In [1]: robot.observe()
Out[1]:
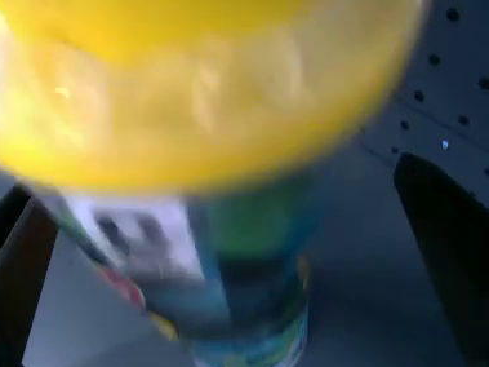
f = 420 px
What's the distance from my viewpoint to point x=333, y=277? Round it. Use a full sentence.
The camera is separated from point x=333, y=277 by 25 centimetres.
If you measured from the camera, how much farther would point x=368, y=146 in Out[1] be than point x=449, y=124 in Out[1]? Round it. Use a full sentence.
Behind point x=449, y=124 in Out[1], at a greater camera distance, sits point x=368, y=146 in Out[1], by 4 centimetres.
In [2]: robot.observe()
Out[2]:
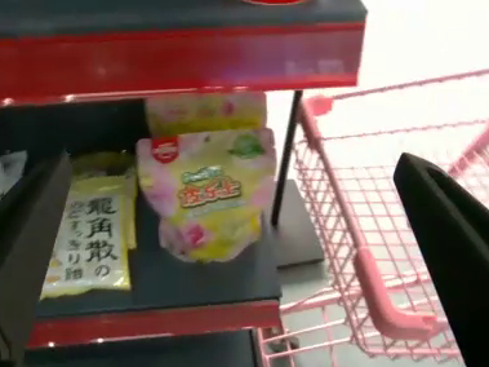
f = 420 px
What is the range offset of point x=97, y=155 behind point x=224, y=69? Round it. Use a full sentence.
The distance from the camera to point x=97, y=155 exceeds that to point x=224, y=69 by 40 centimetres.
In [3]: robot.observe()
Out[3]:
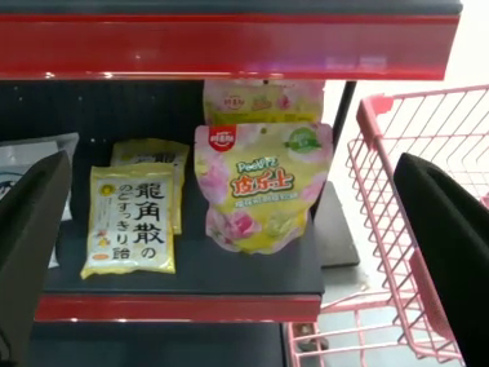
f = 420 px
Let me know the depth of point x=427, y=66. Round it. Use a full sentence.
Point x=427, y=66 sits 31 centimetres from the camera.
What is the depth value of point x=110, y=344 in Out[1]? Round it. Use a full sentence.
Measured from the camera, point x=110, y=344 in Out[1] is 23 centimetres away.
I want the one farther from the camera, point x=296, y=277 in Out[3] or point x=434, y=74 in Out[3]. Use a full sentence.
In terms of distance to the camera, between point x=296, y=277 in Out[3] and point x=434, y=74 in Out[3] the larger belongs to point x=296, y=277 in Out[3].
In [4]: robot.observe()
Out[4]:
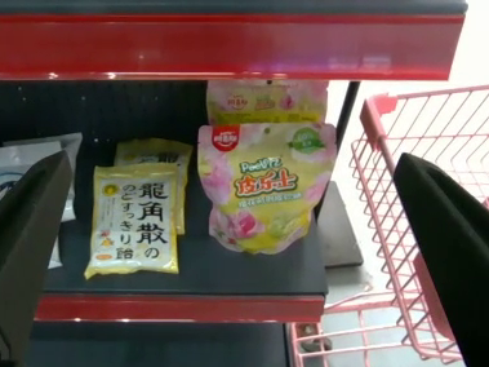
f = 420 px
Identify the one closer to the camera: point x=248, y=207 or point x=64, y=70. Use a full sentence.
Of point x=248, y=207 and point x=64, y=70, the lower depth value goes to point x=64, y=70.
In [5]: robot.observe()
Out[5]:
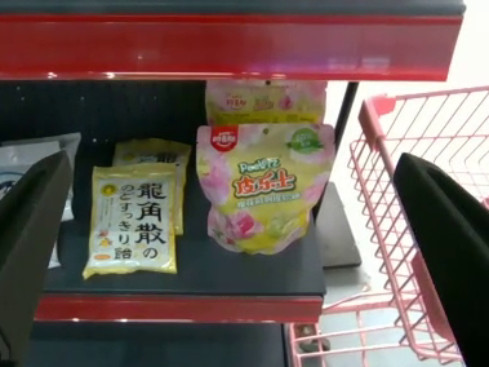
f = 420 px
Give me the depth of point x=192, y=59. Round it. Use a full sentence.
Point x=192, y=59 appears at a camera distance of 28 centimetres.
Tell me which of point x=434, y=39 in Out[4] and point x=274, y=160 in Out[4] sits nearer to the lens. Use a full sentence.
Measured from the camera, the closer of point x=434, y=39 in Out[4] and point x=274, y=160 in Out[4] is point x=434, y=39 in Out[4].
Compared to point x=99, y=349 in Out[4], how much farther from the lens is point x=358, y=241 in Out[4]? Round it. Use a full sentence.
Point x=358, y=241 in Out[4] is farther from the camera than point x=99, y=349 in Out[4] by 38 centimetres.
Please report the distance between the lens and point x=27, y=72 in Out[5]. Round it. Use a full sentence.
The range from the camera to point x=27, y=72 in Out[5] is 27 centimetres.
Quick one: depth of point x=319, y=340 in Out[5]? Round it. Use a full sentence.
Along the camera's viewing axis, point x=319, y=340 in Out[5] is 102 centimetres out.
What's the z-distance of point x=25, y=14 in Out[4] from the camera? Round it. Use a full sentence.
The estimated depth of point x=25, y=14 in Out[4] from the camera is 26 centimetres.
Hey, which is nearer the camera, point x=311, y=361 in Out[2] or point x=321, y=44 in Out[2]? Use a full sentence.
Of point x=311, y=361 in Out[2] and point x=321, y=44 in Out[2], the one in front from the camera's view is point x=321, y=44 in Out[2].
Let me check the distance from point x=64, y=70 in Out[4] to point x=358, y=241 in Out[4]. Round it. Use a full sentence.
The distance of point x=64, y=70 in Out[4] from point x=358, y=241 in Out[4] is about 110 centimetres.
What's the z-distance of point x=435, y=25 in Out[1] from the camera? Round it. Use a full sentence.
Seen from the camera, point x=435, y=25 in Out[1] lies at a depth of 22 centimetres.
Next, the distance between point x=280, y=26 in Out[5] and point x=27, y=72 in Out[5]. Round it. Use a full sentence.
Between point x=280, y=26 in Out[5] and point x=27, y=72 in Out[5], the distance is 17 centimetres.
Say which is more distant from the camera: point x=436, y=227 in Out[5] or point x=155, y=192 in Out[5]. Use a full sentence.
Between point x=155, y=192 in Out[5] and point x=436, y=227 in Out[5], the one that lies farther from the camera is point x=155, y=192 in Out[5].
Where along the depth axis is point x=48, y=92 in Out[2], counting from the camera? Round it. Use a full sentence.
The depth of point x=48, y=92 in Out[2] is 26 centimetres.
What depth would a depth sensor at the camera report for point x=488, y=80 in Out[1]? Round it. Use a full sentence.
Point x=488, y=80 in Out[1] lies at roughly 23 centimetres from the camera.
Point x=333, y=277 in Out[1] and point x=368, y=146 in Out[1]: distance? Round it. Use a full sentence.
Between point x=333, y=277 in Out[1] and point x=368, y=146 in Out[1], the distance is 9 centimetres.
